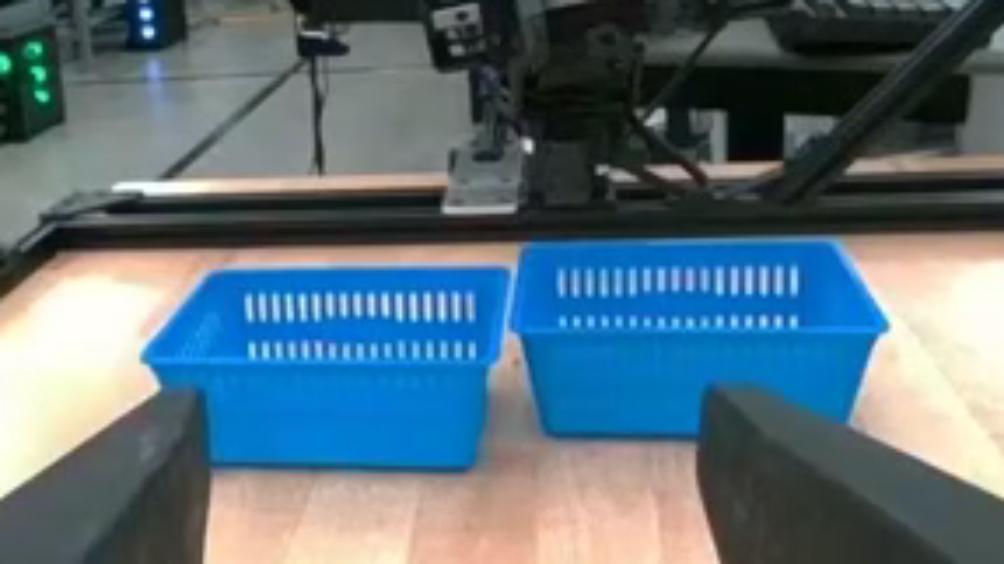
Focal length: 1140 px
Operator: Camera-to-blue slatted plastic tray at (302, 376) range? Use centimetres. Just the number.
Robot: 46.6
Operator: With the gripper opened to 8 cm, will the blue slatted plastic tray at (302, 376) fit between the fingers?
Robot: No
